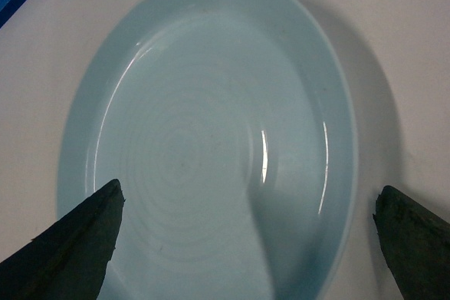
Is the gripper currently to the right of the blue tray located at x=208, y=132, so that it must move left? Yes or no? Yes
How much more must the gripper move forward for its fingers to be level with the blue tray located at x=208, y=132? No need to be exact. Approx. 5 cm
